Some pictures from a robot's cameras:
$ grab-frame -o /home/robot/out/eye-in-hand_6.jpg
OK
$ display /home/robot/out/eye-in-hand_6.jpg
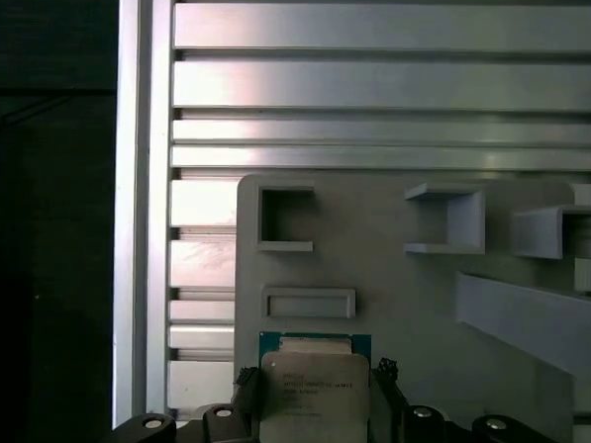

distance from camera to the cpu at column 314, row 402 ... 151 mm
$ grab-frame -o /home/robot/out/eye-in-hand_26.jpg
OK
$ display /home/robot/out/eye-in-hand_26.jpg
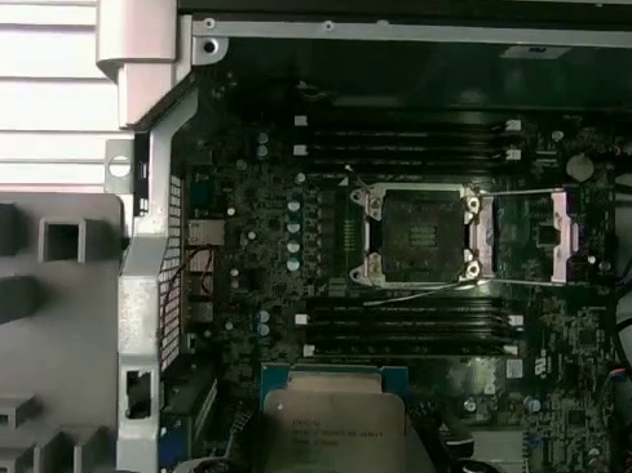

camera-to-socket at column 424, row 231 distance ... 366 mm
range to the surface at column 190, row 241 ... 329 mm
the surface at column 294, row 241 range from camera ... 357 mm
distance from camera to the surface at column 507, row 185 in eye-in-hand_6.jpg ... 254 mm
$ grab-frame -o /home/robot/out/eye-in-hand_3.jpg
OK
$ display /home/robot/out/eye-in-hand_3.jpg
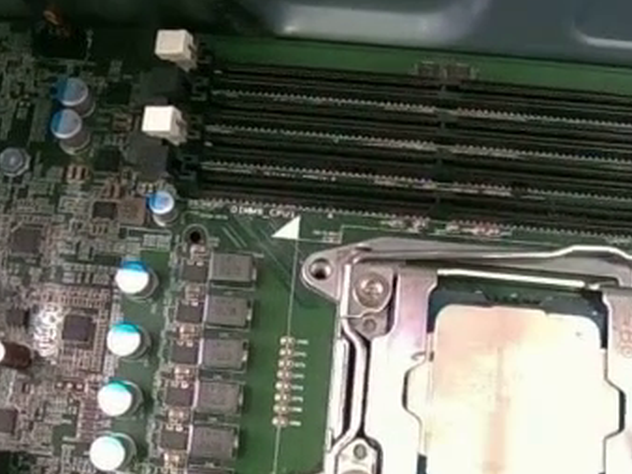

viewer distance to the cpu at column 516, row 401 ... 172 mm
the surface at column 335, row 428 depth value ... 174 mm
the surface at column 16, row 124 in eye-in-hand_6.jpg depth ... 1110 mm
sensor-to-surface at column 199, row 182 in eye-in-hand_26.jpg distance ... 351 mm
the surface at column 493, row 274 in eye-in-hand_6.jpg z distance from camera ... 250 mm
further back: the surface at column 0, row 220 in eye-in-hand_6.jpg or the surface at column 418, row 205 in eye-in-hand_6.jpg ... The surface at column 0, row 220 in eye-in-hand_6.jpg
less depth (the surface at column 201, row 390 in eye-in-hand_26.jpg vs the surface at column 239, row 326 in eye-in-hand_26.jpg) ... The surface at column 201, row 390 in eye-in-hand_26.jpg
